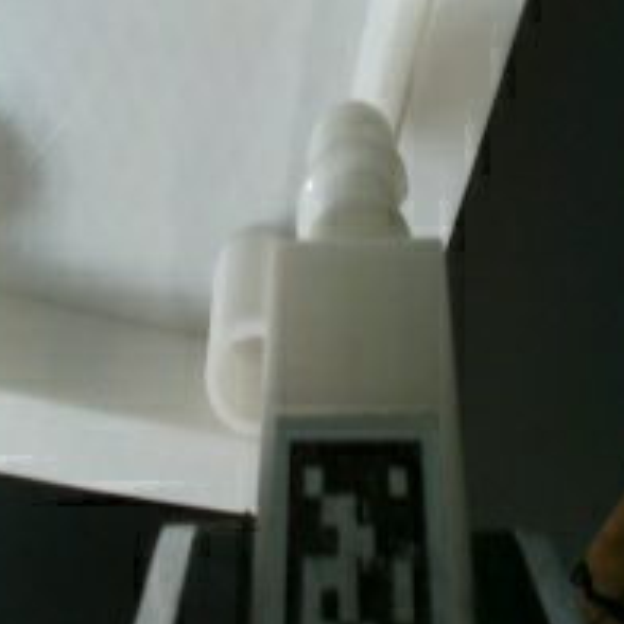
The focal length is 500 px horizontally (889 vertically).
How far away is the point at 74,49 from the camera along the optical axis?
5.71 inches

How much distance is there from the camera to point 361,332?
0.07 m

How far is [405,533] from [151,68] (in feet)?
0.38

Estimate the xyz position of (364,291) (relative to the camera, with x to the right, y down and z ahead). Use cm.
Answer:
(0.8, -0.2, 7.6)

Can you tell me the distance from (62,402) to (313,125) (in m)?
0.10

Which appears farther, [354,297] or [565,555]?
[565,555]

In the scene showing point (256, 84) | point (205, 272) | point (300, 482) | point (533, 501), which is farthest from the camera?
point (533, 501)

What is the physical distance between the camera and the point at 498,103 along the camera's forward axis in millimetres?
158

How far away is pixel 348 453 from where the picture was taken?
69mm

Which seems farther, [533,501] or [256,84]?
[533,501]

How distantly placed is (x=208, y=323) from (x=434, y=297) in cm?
12.8

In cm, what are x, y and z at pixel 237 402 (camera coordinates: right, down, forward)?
(-2.5, 1.7, 17.0)

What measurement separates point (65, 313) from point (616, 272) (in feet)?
0.67

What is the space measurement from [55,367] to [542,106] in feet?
0.55

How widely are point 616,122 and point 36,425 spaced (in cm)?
20.0

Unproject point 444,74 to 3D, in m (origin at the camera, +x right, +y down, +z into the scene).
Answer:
(0.033, -0.033, 0.124)

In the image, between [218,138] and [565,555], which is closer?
[218,138]

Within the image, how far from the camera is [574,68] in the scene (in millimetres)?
154

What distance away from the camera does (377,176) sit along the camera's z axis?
0.09 m

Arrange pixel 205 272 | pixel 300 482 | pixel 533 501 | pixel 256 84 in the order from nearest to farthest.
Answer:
pixel 300 482, pixel 256 84, pixel 205 272, pixel 533 501

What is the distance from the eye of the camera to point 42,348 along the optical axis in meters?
0.17

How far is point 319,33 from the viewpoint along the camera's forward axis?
0.14m

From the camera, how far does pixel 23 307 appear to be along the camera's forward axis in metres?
0.18
